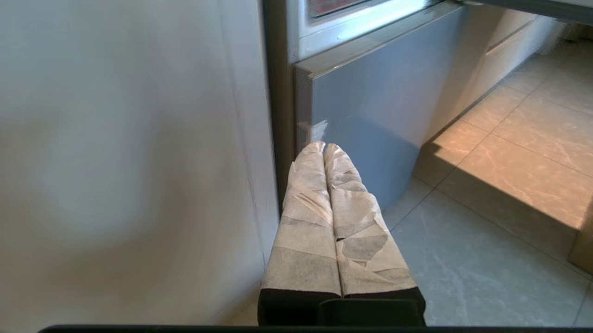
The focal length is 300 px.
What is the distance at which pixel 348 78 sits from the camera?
0.58 metres

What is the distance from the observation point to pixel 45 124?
0.34m

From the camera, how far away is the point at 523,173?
1430mm

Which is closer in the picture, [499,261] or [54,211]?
[54,211]

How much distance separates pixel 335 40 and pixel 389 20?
18.4cm

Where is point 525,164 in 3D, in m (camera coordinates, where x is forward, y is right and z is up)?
(1.468, 1.123, 0.019)

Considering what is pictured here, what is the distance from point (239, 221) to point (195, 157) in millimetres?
247

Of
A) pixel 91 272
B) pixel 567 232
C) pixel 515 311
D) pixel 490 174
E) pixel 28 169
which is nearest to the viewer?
pixel 28 169

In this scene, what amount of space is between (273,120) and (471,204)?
1.07m

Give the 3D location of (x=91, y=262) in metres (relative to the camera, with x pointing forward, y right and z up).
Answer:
(0.476, -0.319, -0.148)

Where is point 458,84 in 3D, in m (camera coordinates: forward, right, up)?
(1.328, 0.719, 0.369)

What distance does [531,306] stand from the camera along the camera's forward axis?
1.01 metres

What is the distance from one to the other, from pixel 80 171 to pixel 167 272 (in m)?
0.32

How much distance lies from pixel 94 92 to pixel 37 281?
0.29 metres

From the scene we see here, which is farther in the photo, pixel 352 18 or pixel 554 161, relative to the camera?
pixel 554 161

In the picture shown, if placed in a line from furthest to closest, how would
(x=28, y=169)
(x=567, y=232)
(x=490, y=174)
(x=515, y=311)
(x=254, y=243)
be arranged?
(x=490, y=174)
(x=567, y=232)
(x=515, y=311)
(x=254, y=243)
(x=28, y=169)

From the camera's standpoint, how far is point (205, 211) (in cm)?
61.2

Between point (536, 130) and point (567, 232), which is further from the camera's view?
point (536, 130)

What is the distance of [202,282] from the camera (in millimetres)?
739

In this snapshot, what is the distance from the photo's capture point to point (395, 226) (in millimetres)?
1226

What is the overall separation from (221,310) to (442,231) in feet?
2.90

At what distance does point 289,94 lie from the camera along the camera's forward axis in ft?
1.89

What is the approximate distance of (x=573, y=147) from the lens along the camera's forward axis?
1.55 metres
